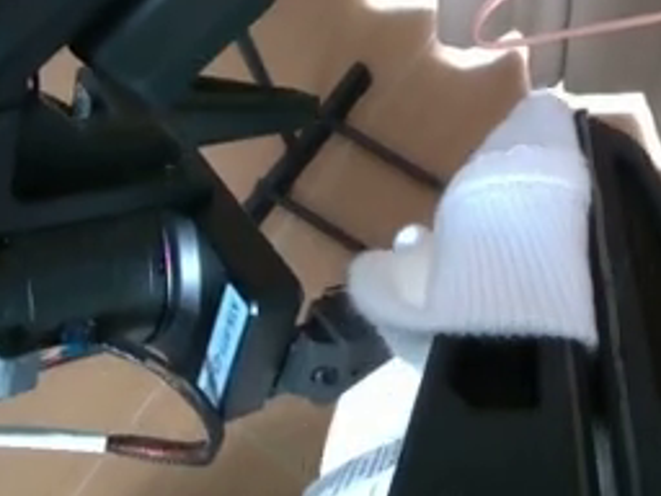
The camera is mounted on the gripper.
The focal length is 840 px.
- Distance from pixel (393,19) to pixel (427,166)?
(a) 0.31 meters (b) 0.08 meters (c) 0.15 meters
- (a) 0.31 meters
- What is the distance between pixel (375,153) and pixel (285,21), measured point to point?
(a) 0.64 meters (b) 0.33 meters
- (b) 0.33 meters
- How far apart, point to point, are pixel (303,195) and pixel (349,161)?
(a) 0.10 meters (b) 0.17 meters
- (a) 0.10 meters
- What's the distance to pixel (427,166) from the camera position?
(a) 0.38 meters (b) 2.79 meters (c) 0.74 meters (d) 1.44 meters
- (d) 1.44 meters
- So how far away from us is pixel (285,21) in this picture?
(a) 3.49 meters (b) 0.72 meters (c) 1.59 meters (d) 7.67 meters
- (c) 1.59 meters
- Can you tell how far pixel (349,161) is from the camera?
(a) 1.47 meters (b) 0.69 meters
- (a) 1.47 meters
